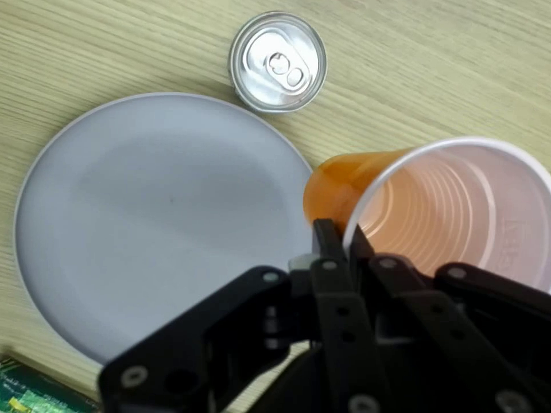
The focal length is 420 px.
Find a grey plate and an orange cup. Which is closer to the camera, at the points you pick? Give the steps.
Grey plate: at (160, 204), depth ≈ 35.3 cm
Orange cup: at (453, 199), depth ≈ 20.9 cm
Depths: 20.9 < 35.3
Closer to the camera: orange cup
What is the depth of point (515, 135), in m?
0.36
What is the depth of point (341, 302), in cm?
9.9
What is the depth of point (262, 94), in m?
0.24
